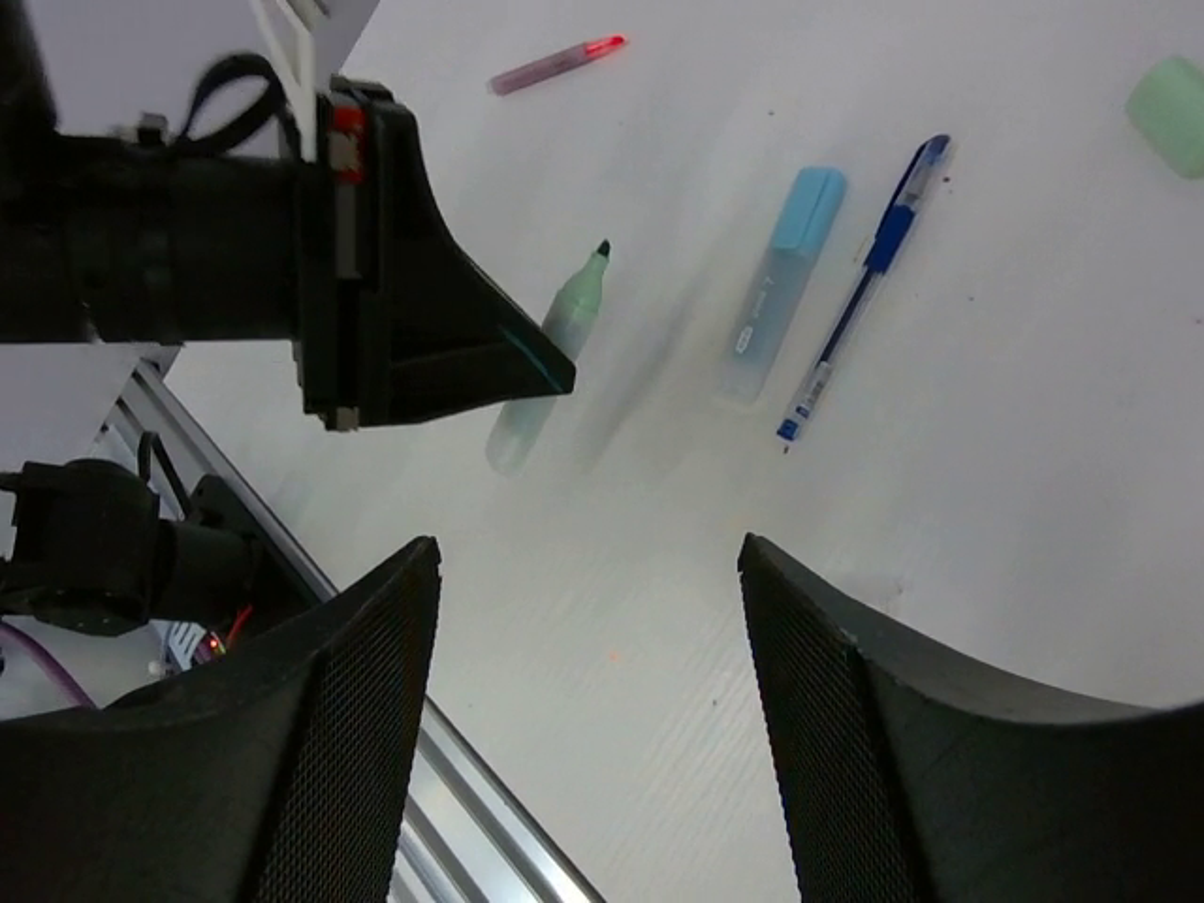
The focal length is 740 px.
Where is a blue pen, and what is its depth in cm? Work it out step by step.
Location: (905, 202)
Opposite edges: (786, 441), (938, 137)
Size in pixels = √((938 − 786)² + (441 − 137)²) = 340 px
True size ≈ 15.1 cm
Depth = focal length × true size ÷ size in pixels = 740 × 15.1 ÷ 340 = 32.9 cm
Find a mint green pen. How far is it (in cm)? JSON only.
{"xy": [570, 318], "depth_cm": 28.5}
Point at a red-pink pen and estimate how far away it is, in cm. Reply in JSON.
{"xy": [584, 55], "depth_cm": 46.1}
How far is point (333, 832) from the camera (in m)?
0.090
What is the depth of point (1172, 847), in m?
0.043
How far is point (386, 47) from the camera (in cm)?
60.3
